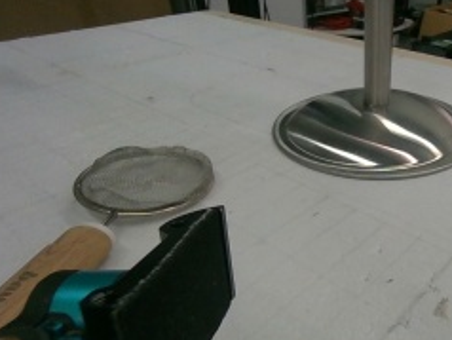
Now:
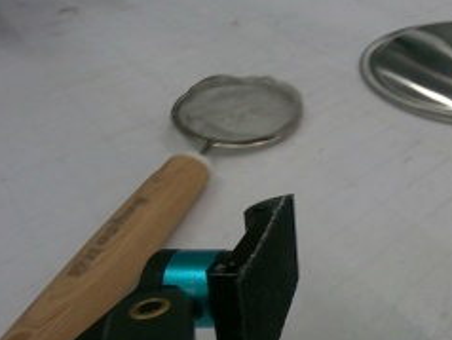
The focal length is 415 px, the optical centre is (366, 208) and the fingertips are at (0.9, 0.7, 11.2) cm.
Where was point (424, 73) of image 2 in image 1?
[333, 133]
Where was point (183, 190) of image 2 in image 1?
[78, 261]
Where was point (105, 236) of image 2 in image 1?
out of view
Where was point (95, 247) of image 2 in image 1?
out of view
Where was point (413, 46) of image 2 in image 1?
[323, 109]
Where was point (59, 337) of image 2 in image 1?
out of view
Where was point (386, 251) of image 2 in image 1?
[293, 302]
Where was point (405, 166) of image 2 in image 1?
[313, 220]
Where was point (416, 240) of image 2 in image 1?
[323, 288]
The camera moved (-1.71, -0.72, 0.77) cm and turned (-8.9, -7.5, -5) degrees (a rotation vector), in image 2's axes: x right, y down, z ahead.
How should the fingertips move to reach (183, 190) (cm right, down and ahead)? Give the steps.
Match in image 1: (78, 261)
Lens distortion: small
Corrected for the turn = (78, 261) rotated by (8.9, 7.5, 5) degrees = (152, 174)
Shift in x = 152 − 183 = -31 px
Pixels from centre = 152 − 366 = -214 px
Depth = (focal length × move right − pixels from centre × move ahead) ÷ shift = (415 × (-1.71) − (-214) × 0.77) ÷ (-31) = (-709.65 − (-164.78)) ÷ (-31) = -544.87 ÷ (-31) = 17.6 cm
Right of the camera = (x − centre x) × depth ÷ focal length = (183 − 366) × 17.6 ÷ 415 = -7.8 cm
Down from the camera = (y − centre y) × depth ÷ focal length = (190 − 208) × 17.6 ÷ 415 = -0.8 cm
From the fingertips = (right, down, depth) − fingertips = (-7.8, -0.8, 17.6) − (0.9, 0.7, 11.2) = (-8.7, -1.5, 6.4) cm
Between the fingers? no
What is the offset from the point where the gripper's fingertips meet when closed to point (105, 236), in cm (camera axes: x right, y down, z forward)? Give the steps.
Match in image 1: out of view, so can't triangulate
Depth by eye ≈ 14.8 cm
Right of the camera = (x − centre x) × depth ÷ focal length = (105 − 366) × 14.8 ÷ 415 = -9.3 cm
Down from the camera = (y − centre y) × depth ÷ focal length = (236 − 208) × 14.8 ÷ 415 = 1.0 cm
From the fingertips = (right, down, depth) − fingertips = (-9.3, 1.0, 14.8) − (0.9, 0.7, 11.2) = (-10.2, 0.3, 3.6) cm
Between the fingers? no
